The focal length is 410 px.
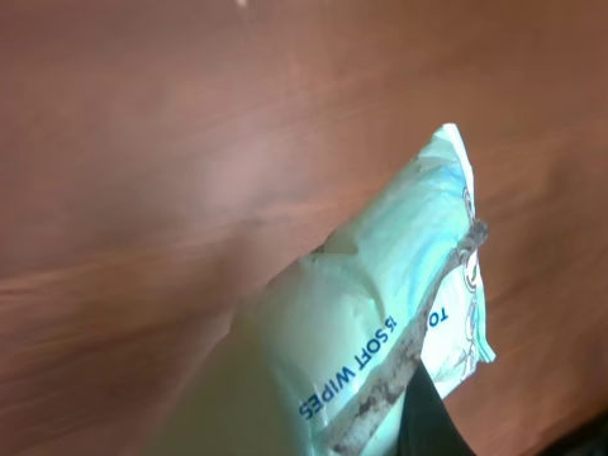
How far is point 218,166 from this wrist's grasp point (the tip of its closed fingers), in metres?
0.31

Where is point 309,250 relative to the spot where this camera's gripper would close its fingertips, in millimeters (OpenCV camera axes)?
(-1, -13, 308)

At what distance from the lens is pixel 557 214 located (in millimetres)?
482

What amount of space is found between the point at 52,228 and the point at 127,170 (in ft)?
0.24

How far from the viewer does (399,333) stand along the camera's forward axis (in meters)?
0.09

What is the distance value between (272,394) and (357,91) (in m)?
0.38

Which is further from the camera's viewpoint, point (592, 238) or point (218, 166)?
point (592, 238)

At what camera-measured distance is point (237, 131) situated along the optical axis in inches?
15.28

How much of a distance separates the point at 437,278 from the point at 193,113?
0.33 metres

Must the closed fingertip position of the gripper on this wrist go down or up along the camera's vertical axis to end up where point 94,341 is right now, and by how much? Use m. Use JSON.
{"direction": "down", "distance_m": 0.060}

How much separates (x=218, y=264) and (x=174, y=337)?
0.242 ft

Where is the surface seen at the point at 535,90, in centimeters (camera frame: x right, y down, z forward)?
(28.2, -16.8, 47.7)

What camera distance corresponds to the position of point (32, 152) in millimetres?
348

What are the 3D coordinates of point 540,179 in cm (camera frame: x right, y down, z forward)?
(28.8, -6.0, 47.6)

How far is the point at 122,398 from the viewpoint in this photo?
359 mm

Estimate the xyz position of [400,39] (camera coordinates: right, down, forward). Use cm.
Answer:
(10.4, -20.2, 43.3)

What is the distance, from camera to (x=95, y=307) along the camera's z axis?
0.36 m

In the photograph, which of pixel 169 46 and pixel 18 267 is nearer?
pixel 18 267

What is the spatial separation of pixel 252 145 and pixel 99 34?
0.15 m

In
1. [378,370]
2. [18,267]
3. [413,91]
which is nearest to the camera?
[378,370]

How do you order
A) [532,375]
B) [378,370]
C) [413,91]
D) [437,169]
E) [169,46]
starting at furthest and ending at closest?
[532,375]
[413,91]
[169,46]
[437,169]
[378,370]

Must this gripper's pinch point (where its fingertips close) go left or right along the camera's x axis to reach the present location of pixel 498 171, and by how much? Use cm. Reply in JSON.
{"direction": "right", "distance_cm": 21.9}

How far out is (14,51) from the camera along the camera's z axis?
34.7 centimetres

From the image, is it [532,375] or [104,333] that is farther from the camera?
[532,375]

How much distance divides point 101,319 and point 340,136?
0.890 ft

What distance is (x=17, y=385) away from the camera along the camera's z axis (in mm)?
341

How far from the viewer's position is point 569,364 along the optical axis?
0.48 meters
